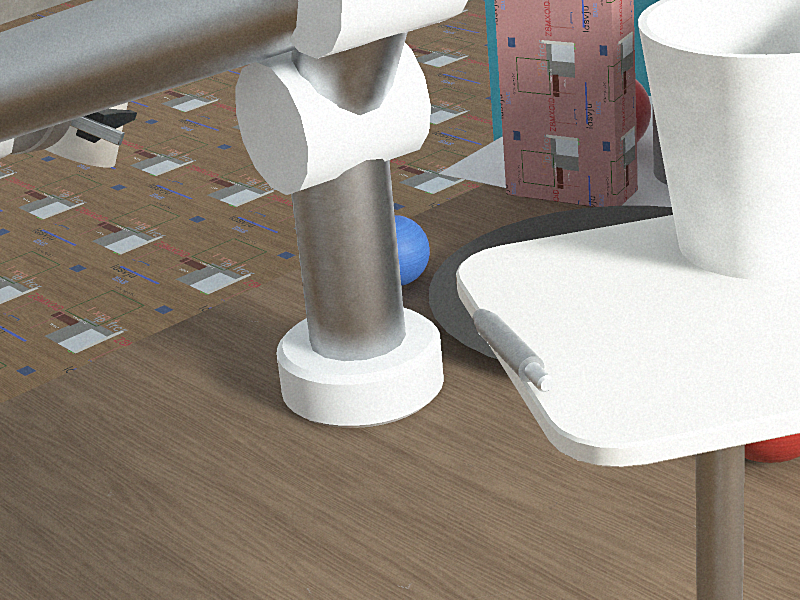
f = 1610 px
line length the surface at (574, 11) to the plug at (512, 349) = 669mm
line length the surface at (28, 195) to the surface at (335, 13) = 2767mm
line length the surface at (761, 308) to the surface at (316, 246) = 416mm
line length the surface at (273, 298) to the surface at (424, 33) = 3219mm
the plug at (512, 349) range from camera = 494mm
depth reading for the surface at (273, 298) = 1092mm
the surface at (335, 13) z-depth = 777mm
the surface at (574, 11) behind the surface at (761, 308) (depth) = 600mm
